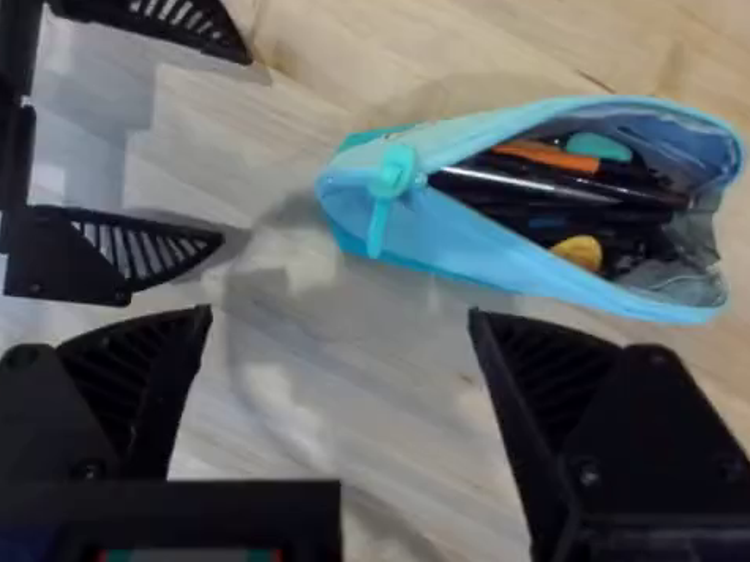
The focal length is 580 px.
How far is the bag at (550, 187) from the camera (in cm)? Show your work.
True size ≈ 22.0 cm
Edges: (343, 143), (711, 222)
Size in pixels = √((711 - 343)² + (222 - 143)²) = 376 px
Distance = focal length · true size / size in pixels = 580 · 22.0 / 376 = 33.9 cm
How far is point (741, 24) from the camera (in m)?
0.370
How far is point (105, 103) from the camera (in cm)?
37.6
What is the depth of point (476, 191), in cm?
34.5
